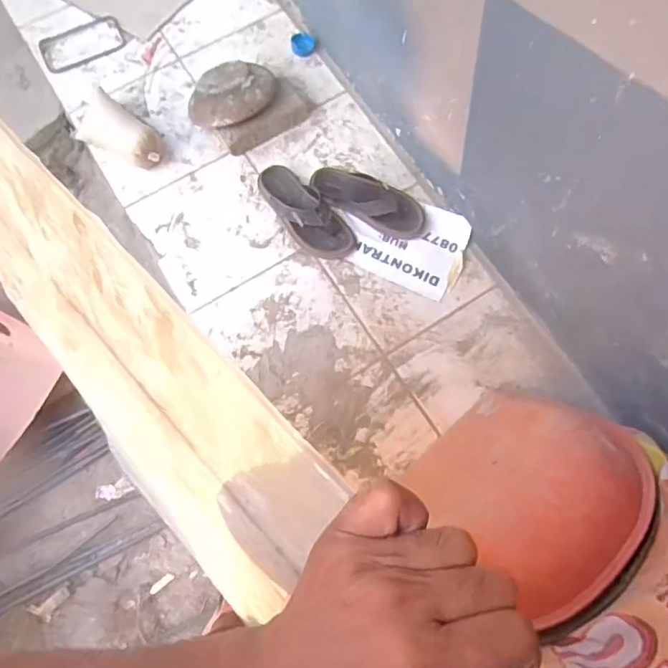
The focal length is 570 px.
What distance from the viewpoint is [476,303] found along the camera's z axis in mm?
1222

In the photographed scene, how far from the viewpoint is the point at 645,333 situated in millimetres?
930

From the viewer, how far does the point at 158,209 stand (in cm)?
129.1

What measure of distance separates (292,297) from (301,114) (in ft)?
1.51

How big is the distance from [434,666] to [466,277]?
3.568 ft

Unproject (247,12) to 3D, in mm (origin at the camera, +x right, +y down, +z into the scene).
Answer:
(-228, -848, 1497)

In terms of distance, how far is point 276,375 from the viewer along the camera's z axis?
1164 millimetres

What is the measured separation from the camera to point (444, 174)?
122.1cm

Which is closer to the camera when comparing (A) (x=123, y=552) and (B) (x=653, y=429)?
(B) (x=653, y=429)

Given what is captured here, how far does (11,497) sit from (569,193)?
4.281 feet

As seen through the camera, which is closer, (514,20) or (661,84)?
(661,84)

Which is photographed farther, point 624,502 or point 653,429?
point 653,429

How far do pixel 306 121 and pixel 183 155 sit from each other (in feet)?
0.99

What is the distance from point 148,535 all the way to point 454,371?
30.87 inches

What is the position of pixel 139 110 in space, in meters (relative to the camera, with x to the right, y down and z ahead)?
(-0.475, -0.545, 1.386)

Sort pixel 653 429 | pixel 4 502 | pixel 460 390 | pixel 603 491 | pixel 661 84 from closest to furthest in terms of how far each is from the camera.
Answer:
pixel 661 84 → pixel 603 491 → pixel 653 429 → pixel 460 390 → pixel 4 502

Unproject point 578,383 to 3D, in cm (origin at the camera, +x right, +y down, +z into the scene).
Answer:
(49.0, 10.0, 113.9)

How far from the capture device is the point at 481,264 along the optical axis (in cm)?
124.6

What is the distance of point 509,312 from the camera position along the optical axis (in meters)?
1.21

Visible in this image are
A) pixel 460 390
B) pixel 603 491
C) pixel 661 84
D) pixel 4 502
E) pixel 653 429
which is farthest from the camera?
pixel 4 502

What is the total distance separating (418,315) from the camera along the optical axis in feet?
3.98

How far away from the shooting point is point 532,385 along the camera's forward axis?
1157 mm

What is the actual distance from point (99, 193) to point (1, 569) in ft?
3.10
